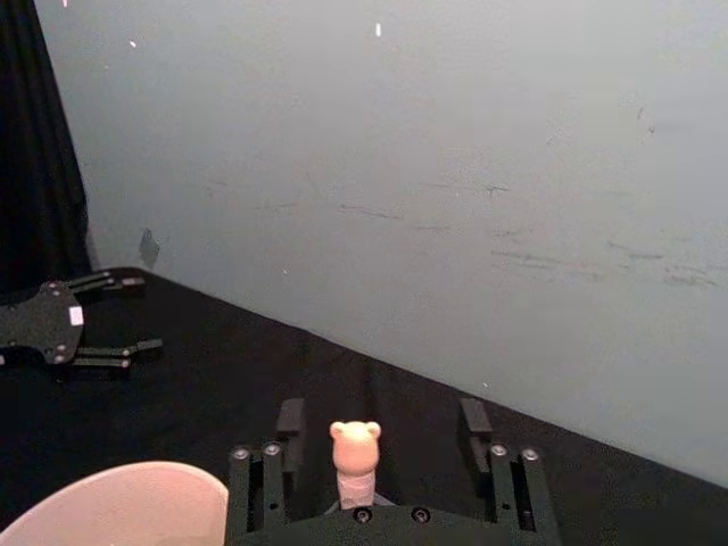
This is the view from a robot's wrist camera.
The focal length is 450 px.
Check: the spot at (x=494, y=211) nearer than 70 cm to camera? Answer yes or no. yes
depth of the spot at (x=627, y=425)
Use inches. The camera is separated from the spot at (x=627, y=425) by 15.9 in.
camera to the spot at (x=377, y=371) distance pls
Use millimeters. Relative to the camera, the spot at (x=377, y=371) sits at a depth of 515 mm.
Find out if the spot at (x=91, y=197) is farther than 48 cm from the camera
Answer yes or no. yes
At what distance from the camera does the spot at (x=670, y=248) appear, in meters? The spot at (x=670, y=248) sits 0.347 m from the camera.
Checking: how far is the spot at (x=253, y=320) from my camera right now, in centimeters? The spot at (x=253, y=320) is at a depth of 63.9 cm.
